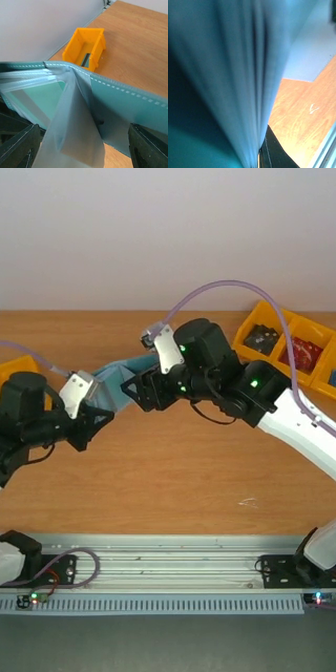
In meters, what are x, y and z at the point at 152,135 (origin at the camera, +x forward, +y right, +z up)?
(0.072, 0.036, -0.027)

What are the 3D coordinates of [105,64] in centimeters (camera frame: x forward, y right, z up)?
(52.0, 8.2, 7.3)

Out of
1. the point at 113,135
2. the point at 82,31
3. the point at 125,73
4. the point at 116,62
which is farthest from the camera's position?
the point at 82,31

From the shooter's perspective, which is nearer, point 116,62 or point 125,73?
point 125,73

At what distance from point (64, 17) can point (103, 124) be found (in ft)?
2.060

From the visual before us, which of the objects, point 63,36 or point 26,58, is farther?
point 63,36

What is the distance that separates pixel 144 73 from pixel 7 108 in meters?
0.421

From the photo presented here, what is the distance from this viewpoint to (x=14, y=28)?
0.529 meters

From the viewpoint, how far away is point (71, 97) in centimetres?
9.0

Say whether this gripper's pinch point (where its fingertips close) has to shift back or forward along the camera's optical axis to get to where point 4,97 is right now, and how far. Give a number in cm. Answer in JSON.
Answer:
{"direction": "forward", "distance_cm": 3.9}

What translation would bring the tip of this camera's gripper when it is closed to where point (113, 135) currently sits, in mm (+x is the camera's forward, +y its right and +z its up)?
(30, 27, -14)

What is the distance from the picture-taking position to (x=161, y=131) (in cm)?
8.2

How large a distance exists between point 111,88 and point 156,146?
37 millimetres

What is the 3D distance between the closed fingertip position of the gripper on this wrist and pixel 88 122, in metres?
0.020

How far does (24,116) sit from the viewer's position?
0.147 metres

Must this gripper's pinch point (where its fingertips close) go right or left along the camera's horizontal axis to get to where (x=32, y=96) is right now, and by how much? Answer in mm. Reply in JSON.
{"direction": "left", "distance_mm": 46}

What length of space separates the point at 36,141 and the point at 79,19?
0.706 metres

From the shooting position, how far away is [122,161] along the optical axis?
1.175 feet

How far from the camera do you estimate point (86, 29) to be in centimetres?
53.4

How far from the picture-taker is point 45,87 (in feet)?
0.352

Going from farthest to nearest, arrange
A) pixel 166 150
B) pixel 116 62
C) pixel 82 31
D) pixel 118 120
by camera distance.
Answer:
pixel 82 31 → pixel 116 62 → pixel 118 120 → pixel 166 150

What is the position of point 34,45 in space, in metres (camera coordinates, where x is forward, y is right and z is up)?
(0.621, -0.225, 0.176)

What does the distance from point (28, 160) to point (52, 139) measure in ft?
0.067

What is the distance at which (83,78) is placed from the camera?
0.092m

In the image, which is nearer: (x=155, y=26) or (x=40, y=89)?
(x=40, y=89)

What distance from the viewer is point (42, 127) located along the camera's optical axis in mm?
154

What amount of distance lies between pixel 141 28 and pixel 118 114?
1.809 feet
